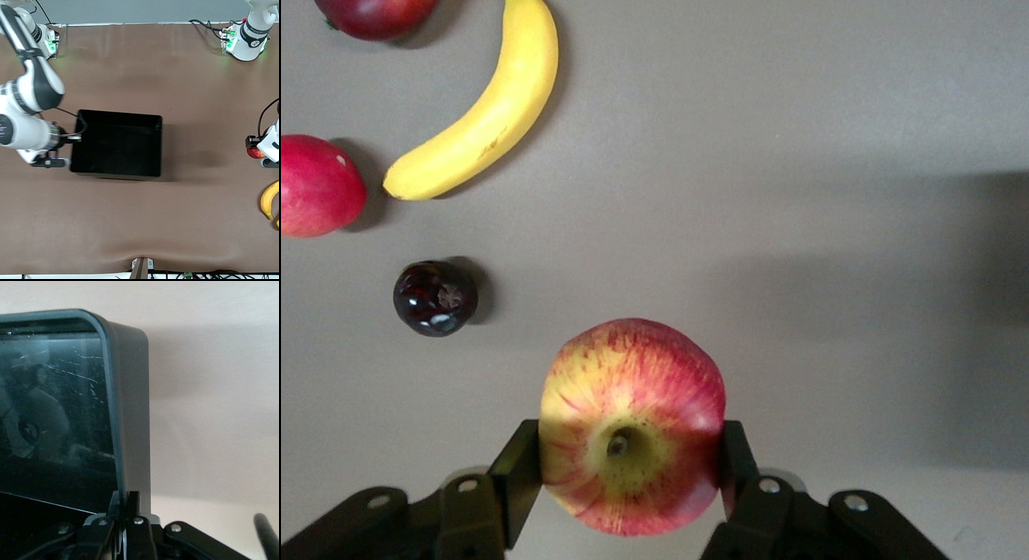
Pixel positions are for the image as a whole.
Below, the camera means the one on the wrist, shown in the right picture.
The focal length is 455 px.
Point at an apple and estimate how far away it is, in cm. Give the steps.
Location: (631, 426)
Edges: (621, 534), (639, 320)
Apparent size = sqrt((639 - 621)**2 + (534 - 320)**2) = 215 px
Physical size ~ 7.0 cm
Depth = focal length * physical size / apparent size = 455 * 7.0 / 215 = 14.8 cm
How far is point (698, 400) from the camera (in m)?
0.144
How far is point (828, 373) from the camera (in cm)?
38.9
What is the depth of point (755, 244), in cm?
36.3
